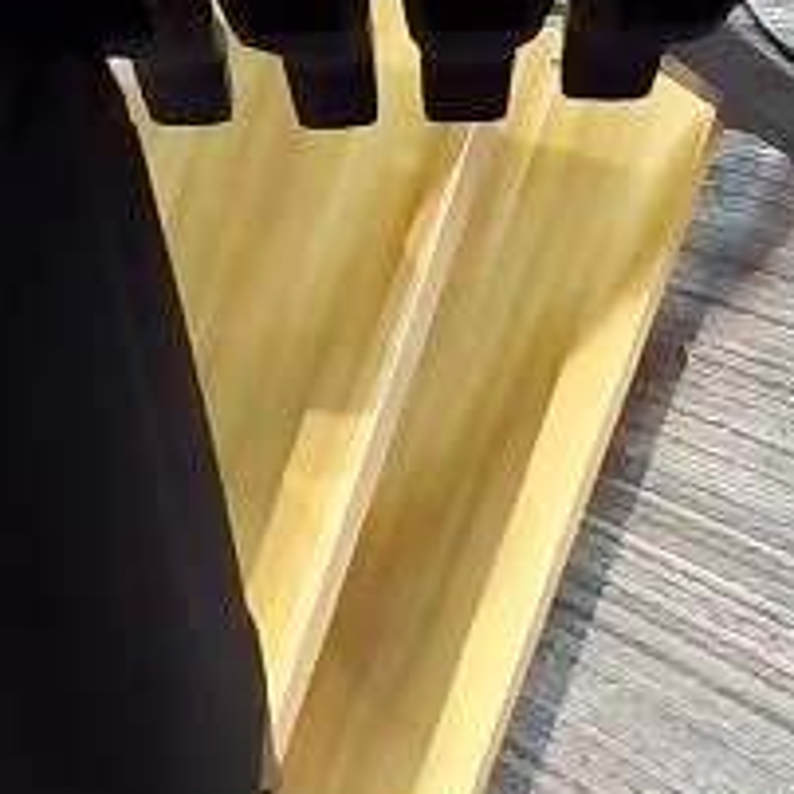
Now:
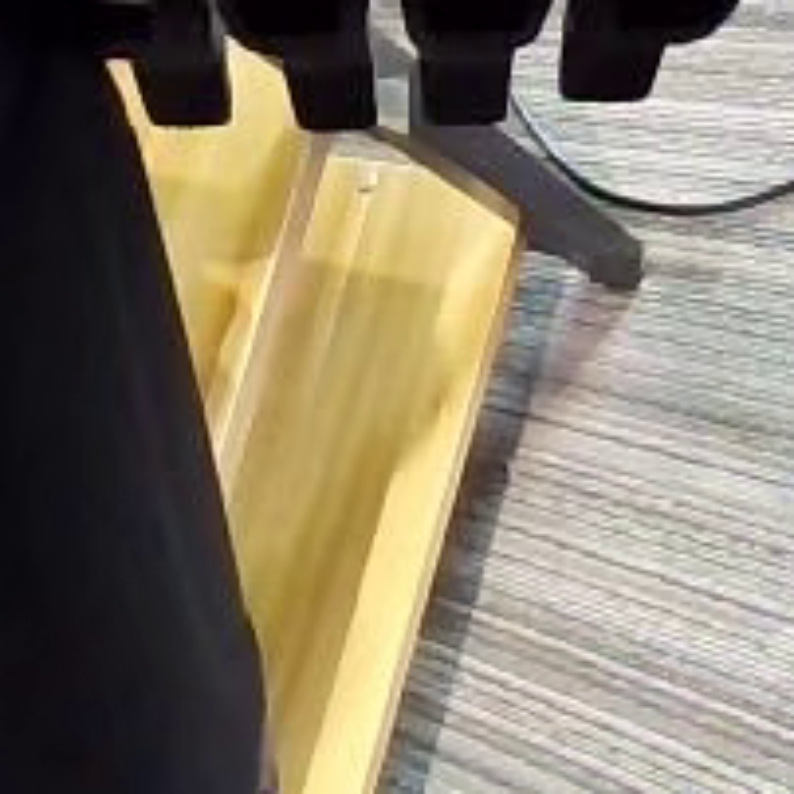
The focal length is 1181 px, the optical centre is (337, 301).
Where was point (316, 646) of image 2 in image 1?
[480, 518]
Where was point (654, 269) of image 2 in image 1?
out of view
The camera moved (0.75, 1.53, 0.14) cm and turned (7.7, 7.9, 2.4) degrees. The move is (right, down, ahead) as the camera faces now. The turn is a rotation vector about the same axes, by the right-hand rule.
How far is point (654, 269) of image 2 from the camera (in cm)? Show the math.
In image 1: out of view, so can't triangulate
Depth by eye ~ 62.5 cm
